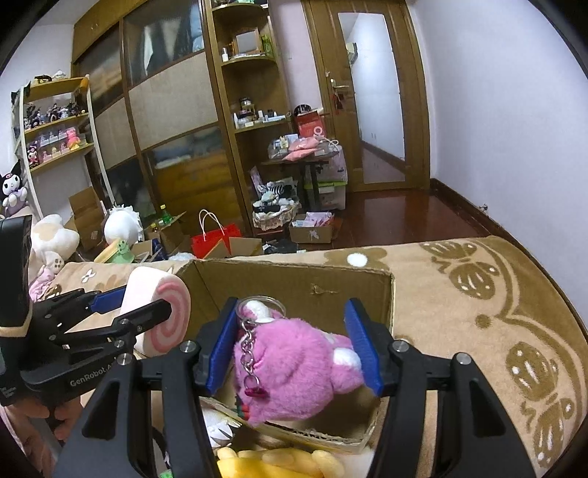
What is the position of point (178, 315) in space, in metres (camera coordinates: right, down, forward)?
(-0.102, 0.064, 0.177)

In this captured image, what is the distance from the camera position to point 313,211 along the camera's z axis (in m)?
1.433

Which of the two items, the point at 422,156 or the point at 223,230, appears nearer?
the point at 223,230

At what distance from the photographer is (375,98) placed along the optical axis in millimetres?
1499

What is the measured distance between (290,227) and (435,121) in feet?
5.133

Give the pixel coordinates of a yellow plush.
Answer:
(271, 463)

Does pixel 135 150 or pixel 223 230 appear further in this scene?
pixel 135 150

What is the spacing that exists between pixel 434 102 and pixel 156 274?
213.5 centimetres

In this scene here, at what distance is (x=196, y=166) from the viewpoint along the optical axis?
1.344 m

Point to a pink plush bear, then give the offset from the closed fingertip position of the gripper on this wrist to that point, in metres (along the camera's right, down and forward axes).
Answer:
[298,371], offset (0.001, 0.013, -0.050)

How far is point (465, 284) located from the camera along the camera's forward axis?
270 mm

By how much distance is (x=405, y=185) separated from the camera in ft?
5.999

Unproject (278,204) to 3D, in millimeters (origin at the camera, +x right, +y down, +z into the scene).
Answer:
(-89, -230, 1302)

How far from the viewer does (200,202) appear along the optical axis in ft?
4.780

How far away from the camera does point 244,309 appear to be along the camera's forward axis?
108mm

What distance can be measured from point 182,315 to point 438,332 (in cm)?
28.3

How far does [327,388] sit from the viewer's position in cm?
8.0

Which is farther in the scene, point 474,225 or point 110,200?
point 110,200

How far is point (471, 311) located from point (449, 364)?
0.801ft
